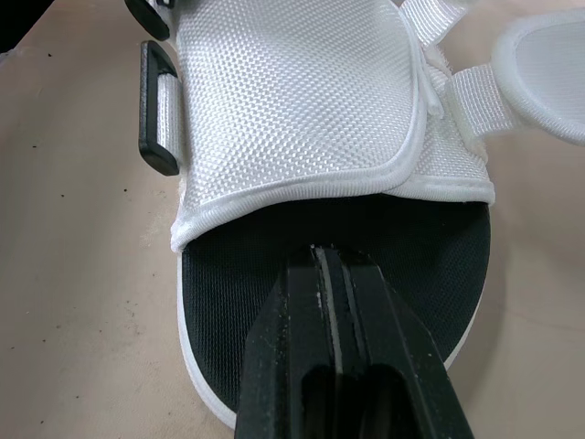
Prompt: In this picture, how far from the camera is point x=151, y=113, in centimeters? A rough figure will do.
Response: 10 cm

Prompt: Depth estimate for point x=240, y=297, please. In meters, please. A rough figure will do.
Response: 0.10 m

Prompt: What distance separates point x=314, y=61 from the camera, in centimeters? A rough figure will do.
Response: 10 cm

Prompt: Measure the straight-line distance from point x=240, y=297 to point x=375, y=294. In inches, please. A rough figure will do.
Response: 2 in

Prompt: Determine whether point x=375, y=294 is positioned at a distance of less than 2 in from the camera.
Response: No

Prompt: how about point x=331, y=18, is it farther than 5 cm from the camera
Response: Yes

